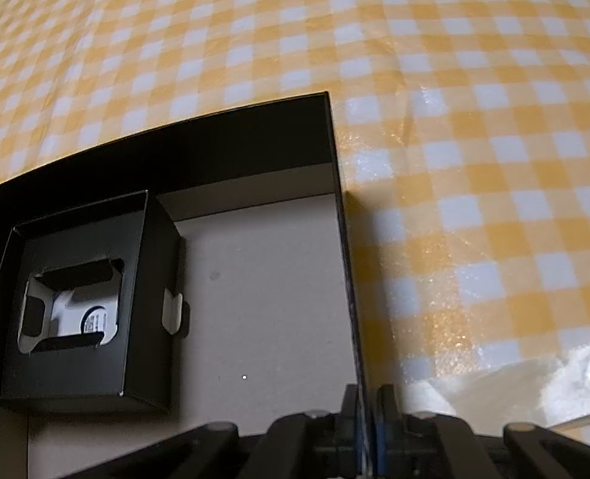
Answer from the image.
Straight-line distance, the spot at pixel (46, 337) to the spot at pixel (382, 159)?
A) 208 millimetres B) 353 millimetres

A)

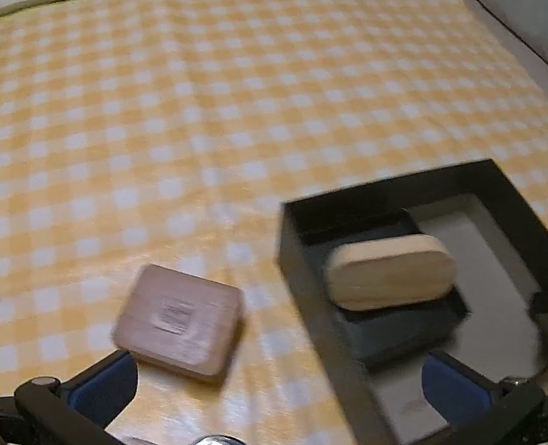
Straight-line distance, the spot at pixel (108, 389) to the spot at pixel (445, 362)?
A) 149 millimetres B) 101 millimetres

B)

